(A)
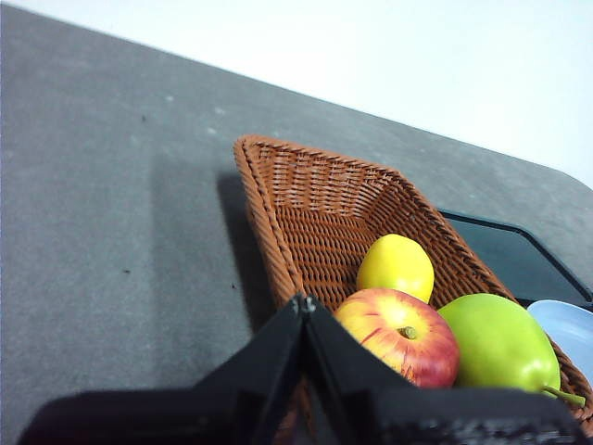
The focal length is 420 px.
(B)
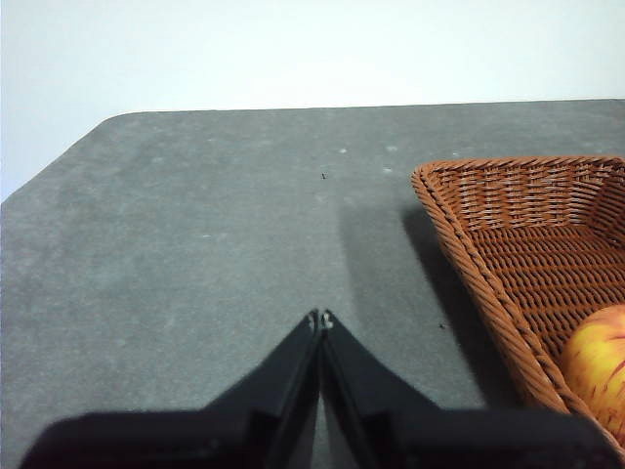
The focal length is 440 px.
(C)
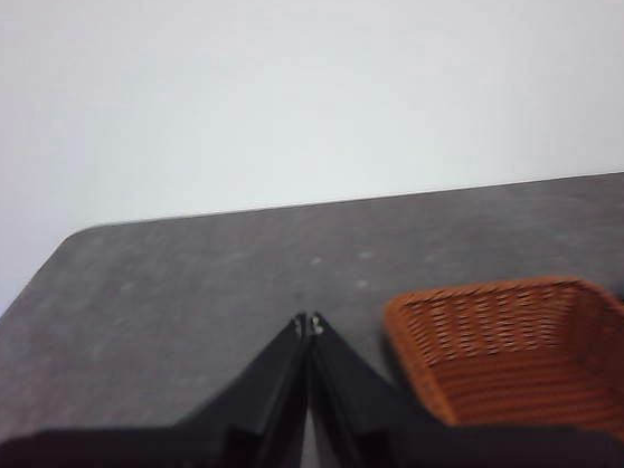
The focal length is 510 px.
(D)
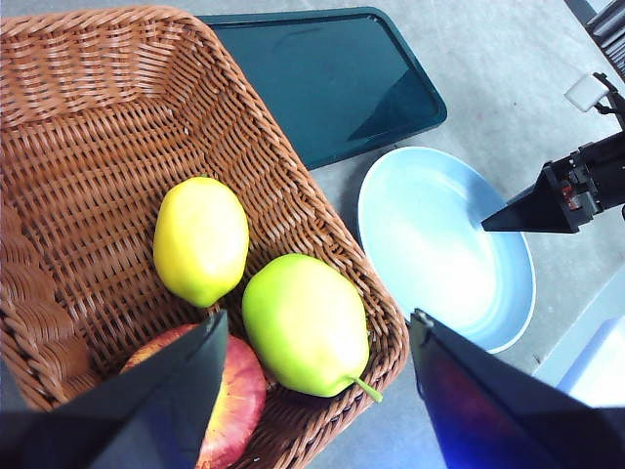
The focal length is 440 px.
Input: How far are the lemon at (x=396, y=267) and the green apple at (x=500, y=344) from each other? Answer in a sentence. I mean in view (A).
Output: The estimated distance from the green apple at (x=500, y=344) to the lemon at (x=396, y=267) is 8.4 cm.
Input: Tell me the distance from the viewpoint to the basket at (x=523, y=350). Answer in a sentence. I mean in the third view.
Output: The distance from the camera to the basket at (x=523, y=350) comes out to 45.3 cm.
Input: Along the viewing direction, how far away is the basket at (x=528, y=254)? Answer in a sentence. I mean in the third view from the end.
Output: The distance from the camera to the basket at (x=528, y=254) comes out to 35.4 cm.
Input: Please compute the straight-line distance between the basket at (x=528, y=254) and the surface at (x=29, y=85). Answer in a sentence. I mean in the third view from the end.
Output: The distance from the basket at (x=528, y=254) to the surface at (x=29, y=85) is 74.3 cm.
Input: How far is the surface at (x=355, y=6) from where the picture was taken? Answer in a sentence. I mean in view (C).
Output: Measured from the camera, the surface at (x=355, y=6) is 69.9 cm away.
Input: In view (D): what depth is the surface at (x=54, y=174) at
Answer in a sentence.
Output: The depth at the surface at (x=54, y=174) is 28.1 cm.
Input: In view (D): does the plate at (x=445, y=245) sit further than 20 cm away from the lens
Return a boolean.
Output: True
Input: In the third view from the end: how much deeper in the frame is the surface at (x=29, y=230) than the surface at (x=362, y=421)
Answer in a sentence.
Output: Taking the surface at (x=362, y=421) as the reference, the surface at (x=29, y=230) is farther away by 34.1 cm.
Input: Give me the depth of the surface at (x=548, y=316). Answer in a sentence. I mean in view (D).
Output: As far as I can tell, the surface at (x=548, y=316) is 45.7 cm from the camera.
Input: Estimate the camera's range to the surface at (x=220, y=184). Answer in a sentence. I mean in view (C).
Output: The surface at (x=220, y=184) has a depth from the camera of 79.0 cm.
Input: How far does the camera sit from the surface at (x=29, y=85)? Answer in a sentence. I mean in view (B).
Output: As far as I can tell, the surface at (x=29, y=85) is 68.9 cm from the camera.
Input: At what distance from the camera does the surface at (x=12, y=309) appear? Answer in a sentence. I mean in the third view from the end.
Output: The picture puts the surface at (x=12, y=309) at a depth of 32.0 cm.
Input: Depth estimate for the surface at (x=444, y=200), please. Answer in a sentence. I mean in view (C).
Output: In camera coordinates, the surface at (x=444, y=200) has a depth of 80.0 cm.
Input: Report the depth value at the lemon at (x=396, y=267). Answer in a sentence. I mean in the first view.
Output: The distance from the camera to the lemon at (x=396, y=267) is 29.6 cm.
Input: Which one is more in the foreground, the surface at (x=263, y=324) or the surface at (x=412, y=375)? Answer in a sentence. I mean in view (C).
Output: Of the surface at (x=263, y=324) and the surface at (x=412, y=375), the shallower in depth is the surface at (x=412, y=375).
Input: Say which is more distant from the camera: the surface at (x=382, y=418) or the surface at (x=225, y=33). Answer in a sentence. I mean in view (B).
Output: Comparing how far the surface at (x=382, y=418) and the surface at (x=225, y=33) are from the camera, the farther is the surface at (x=225, y=33).
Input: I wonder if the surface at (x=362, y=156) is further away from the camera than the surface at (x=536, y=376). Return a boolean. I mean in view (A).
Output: True
